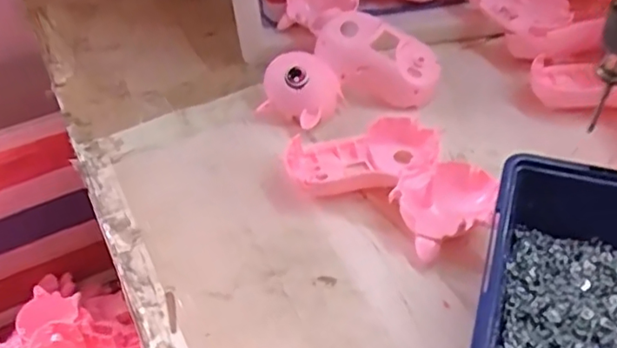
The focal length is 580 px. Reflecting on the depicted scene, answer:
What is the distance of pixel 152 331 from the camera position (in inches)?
14.64

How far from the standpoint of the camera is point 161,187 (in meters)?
0.47

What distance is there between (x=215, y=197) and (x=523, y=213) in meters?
0.23

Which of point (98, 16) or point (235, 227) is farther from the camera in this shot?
point (98, 16)

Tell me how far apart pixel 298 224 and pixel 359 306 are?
7.9 centimetres

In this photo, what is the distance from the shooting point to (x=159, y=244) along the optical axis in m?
0.43

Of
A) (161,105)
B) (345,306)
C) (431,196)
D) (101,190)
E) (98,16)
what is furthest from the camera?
(98,16)

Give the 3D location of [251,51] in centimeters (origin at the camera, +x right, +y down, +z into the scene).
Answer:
(-5.4, -11.6, 55.0)

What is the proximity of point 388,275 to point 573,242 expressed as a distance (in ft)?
0.39

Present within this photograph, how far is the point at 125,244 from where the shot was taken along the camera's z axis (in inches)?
16.78

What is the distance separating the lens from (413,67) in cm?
49.1

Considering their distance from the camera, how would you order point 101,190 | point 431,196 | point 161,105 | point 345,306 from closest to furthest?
point 345,306
point 431,196
point 101,190
point 161,105

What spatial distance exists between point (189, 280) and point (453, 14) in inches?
13.90

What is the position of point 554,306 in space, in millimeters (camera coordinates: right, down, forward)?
(146, 79, 344)

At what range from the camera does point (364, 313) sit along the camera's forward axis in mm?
377

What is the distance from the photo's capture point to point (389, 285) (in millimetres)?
390

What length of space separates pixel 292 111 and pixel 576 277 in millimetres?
255

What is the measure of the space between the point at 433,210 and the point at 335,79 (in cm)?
15.0

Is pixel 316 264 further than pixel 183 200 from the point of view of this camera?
No

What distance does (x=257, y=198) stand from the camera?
0.45m

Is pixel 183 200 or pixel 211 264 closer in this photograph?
pixel 211 264

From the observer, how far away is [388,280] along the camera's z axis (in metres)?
0.39

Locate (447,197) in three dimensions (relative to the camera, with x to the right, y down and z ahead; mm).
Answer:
(101, 17, 422)
